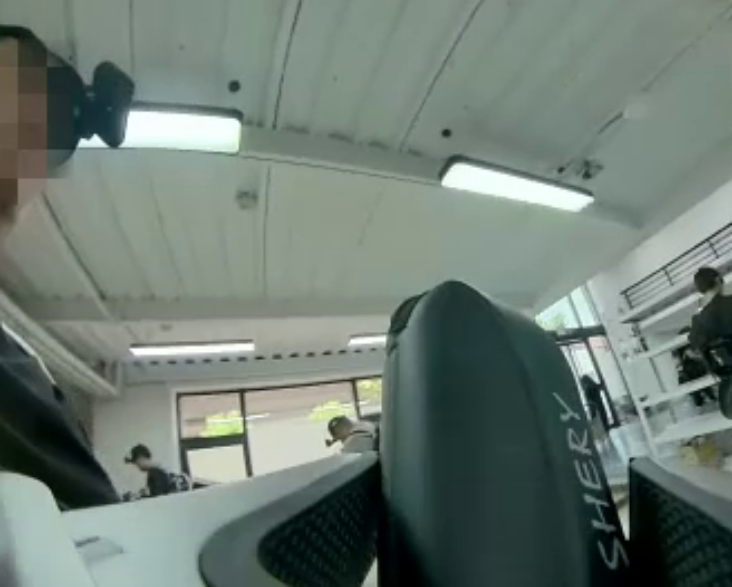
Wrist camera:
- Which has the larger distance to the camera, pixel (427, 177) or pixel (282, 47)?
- pixel (427, 177)
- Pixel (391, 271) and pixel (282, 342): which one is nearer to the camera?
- pixel (391, 271)
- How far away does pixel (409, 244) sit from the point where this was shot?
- 2.97 metres
